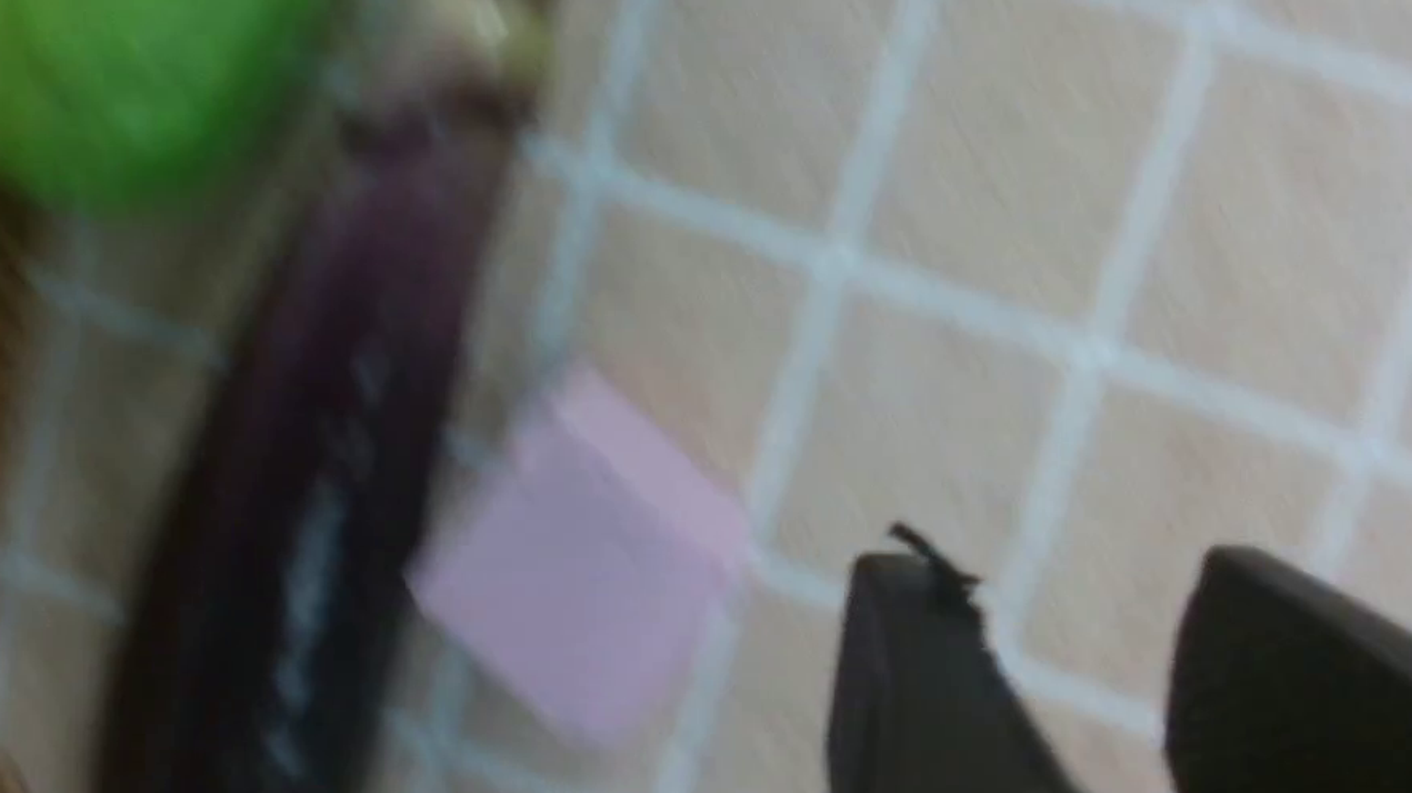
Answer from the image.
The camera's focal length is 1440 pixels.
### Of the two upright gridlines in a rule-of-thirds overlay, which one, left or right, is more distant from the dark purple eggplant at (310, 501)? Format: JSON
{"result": "right"}

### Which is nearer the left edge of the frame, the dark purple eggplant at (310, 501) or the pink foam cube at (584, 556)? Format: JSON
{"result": "the dark purple eggplant"}

